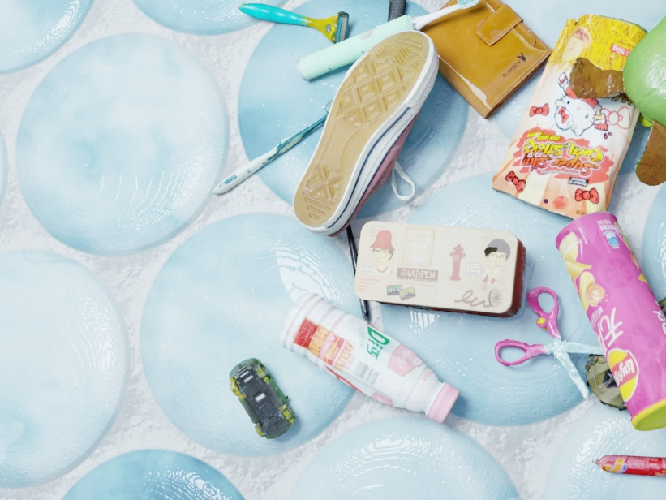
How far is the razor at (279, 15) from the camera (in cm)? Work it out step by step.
Opposite edges: (240, 10), (348, 21)
Actual size across the view: about 12.7 cm
Size in pixels = sqrt((348 - 240)^2 + (21 - 10)^2) = 109 px
Focal length: about 740 px
Distance = focal length * actual size / size in pixels = 740 * 12.7 / 109 = 86.2 cm
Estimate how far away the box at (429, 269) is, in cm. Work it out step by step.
Opposite edges: (355, 261), (523, 278)
Actual size across the view: about 17.9 cm
Size in pixels = sqrt((523 - 355)^2 + (278 - 261)^2) = 169 px
Distance = focal length * actual size / size in pixels = 740 * 17.9 / 169 = 78.4 cm
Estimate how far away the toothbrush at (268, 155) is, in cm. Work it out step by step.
Opposite edges: (215, 194), (328, 112)
Actual size across the view: about 16.1 cm
Size in pixels = sqrt((328 - 215)^2 + (194 - 112)^2) = 140 px
Distance = focal length * actual size / size in pixels = 740 * 16.1 / 140 = 85.1 cm
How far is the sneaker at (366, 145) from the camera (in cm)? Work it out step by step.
Opposite edges: (415, 30), (315, 232)
Actual size across the view: about 24.6 cm
Size in pixels = sqrt((415 - 315)^2 + (232 - 30)^2) = 225 px
Distance = focal length * actual size / size in pixels = 740 * 24.6 / 225 = 80.9 cm
